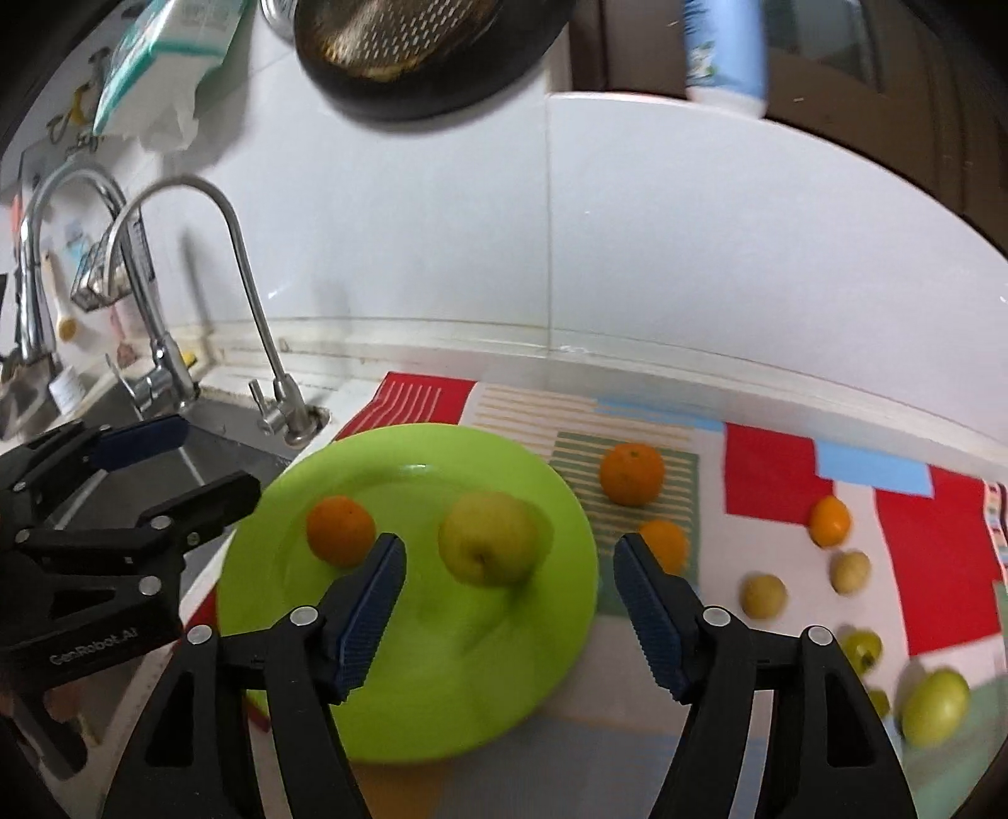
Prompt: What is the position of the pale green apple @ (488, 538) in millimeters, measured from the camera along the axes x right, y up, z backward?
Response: (-10, -48, -172)

